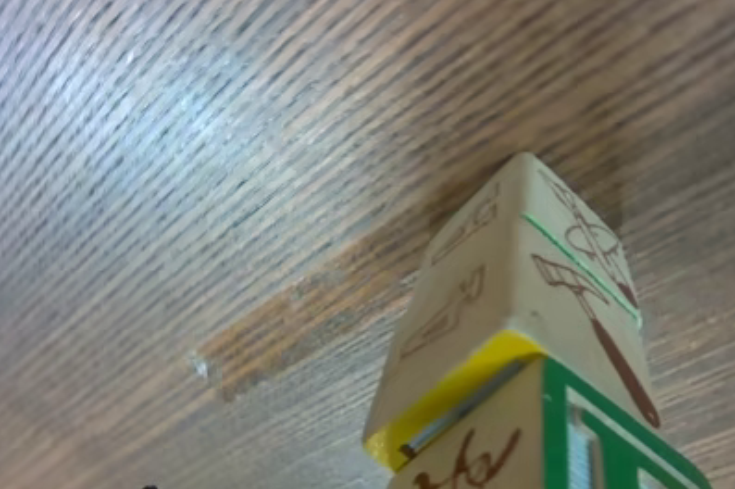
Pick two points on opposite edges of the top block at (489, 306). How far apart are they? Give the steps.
Actual size ~ 4.1 cm
Edge pixels: (401, 321), (631, 283)
Apparent size = sqrt((631 - 401)**2 + (321 - 283)**2) = 233 px
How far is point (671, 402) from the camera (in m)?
0.148
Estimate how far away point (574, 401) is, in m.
0.067
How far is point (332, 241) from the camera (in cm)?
13.4
